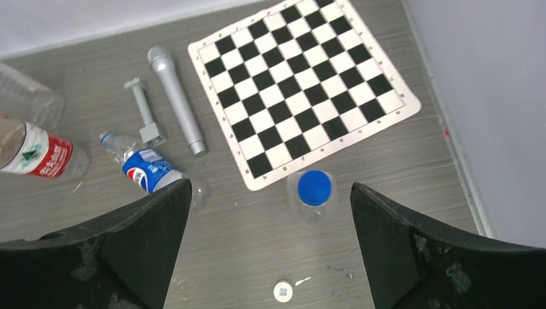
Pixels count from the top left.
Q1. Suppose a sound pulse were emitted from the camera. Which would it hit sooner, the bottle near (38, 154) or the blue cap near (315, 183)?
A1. The blue cap.

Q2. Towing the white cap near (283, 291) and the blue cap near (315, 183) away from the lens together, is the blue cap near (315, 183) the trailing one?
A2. Yes.

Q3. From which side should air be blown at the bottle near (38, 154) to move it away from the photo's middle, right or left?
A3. Right.

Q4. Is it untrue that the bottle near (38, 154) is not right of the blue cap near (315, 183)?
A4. No.

